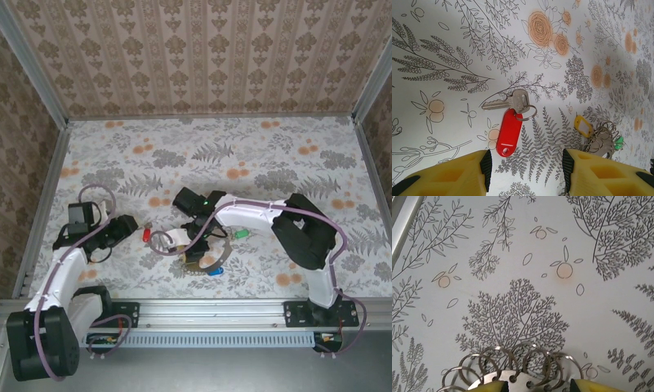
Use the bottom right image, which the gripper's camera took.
how far away is the spot at [498, 312] from the camera in this shot
Answer in meters. Reply in plain English.
Its depth is about 0.131 metres.
how far away is the spot at [463, 272] from the camera in this shot
Answer in meters. Reply in plain English.
Its depth is about 0.139 metres.
how far away is the spot at [520, 301] from the camera in this shot
Answer in meters. Reply in plain English.
Its depth is about 0.130 metres.
how far away is the spot at [401, 353] from the camera in this shot
Answer in meters. Reply in plain English.
Its depth is about 0.138 metres.
